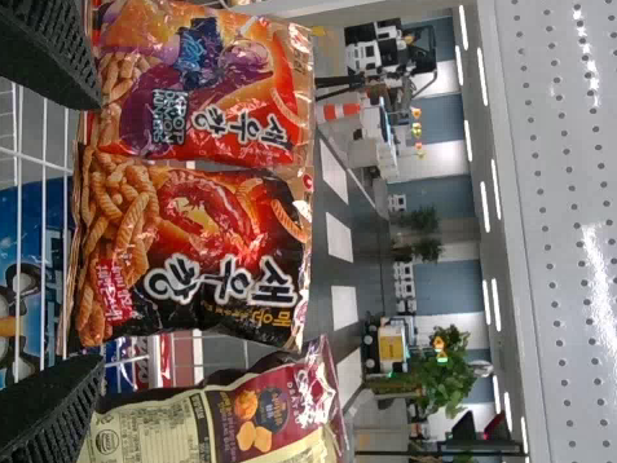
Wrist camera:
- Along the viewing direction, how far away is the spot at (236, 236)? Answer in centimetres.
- 42.3cm.
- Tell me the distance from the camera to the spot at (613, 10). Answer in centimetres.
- 43.6cm.
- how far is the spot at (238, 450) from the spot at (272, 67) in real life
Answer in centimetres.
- 34.3cm.
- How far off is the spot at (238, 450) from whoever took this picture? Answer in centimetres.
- 40.5cm.
